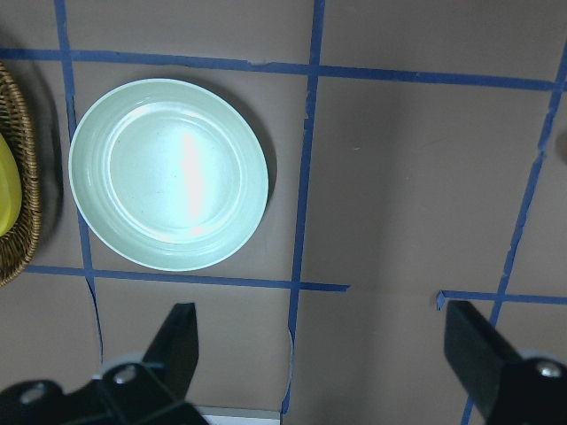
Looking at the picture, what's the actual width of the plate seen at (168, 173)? 0.194 m
